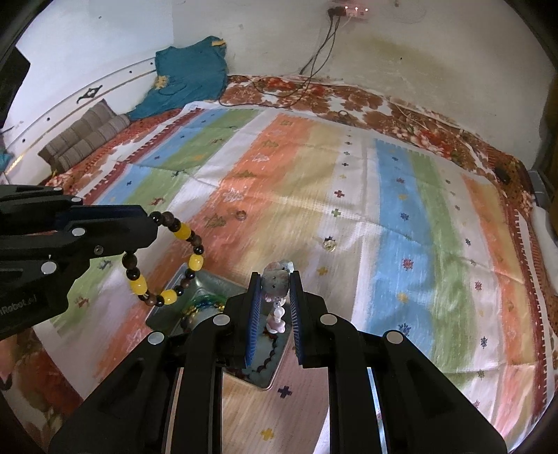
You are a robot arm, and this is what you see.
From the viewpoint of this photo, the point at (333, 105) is 27.7 inches away.
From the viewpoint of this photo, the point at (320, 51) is 27.2 inches away.
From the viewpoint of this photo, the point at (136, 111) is 26.4 inches away.
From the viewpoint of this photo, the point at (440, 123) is 25.1 inches away.
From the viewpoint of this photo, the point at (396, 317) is 9.8 inches away.
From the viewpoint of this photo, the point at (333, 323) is 2.9 inches away.
